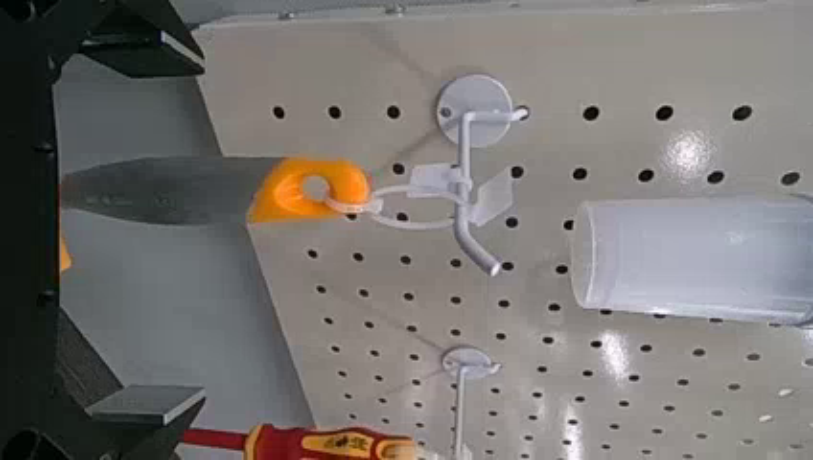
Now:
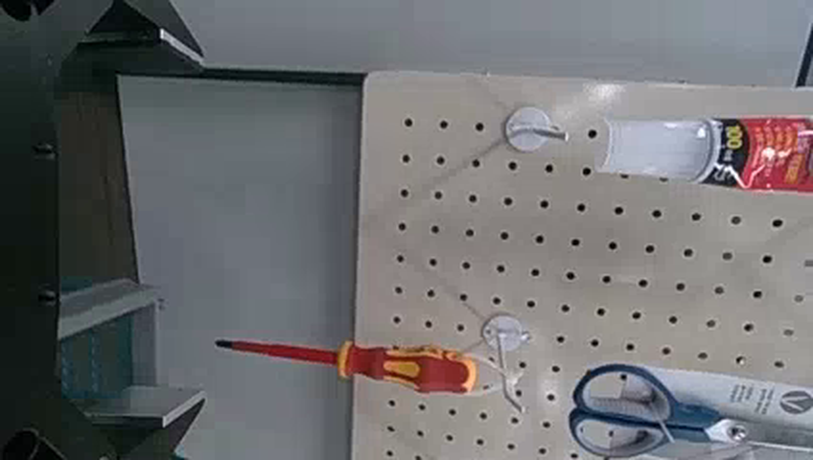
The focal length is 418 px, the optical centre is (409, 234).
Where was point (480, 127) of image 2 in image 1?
[394, 113]
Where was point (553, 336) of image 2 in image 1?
[532, 366]
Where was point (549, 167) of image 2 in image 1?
[516, 171]
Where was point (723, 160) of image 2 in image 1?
out of view
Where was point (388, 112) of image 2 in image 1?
[246, 95]
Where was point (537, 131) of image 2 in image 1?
[488, 125]
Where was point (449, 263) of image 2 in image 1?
[386, 294]
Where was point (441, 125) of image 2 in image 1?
[332, 113]
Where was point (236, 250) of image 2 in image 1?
[136, 262]
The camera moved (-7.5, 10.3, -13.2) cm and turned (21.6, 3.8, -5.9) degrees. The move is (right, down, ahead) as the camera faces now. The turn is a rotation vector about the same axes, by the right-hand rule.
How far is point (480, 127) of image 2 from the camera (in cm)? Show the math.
In image 1: (394, 113)
Lens distortion: small
Without the rotation = (394, 113) rotated by (-21.6, -3.8, 5.9) degrees = (371, 271)
Shift in y = 271 - 127 = 144 px
Pixels from centre = 271 - 234 = 37 px
Depth = (focal length * move down - pixels from centre * move ahead) / shift = (418 * 10.3 - 37 * (-13.2)) / 144 = (4305.4 - (-488.4)) / 144 = 4793.8 / 144 = 33.3 cm
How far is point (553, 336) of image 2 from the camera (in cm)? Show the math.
In image 1: (532, 366)
Lens distortion: small
Without the rotation = (532, 366) rotated by (-21.6, -3.8, 5.9) degrees = (501, 583)
Shift in y = 583 - 336 = 247 px
Pixels from centre = 583 - 234 = 349 px
Depth = (focal length * move down - pixels from centre * move ahead) / shift = (418 * 10.3 - 349 * (-13.2)) / 247 = (4305.4 - (-4606.8)) / 247 = 8912.2 / 247 = 36.1 cm
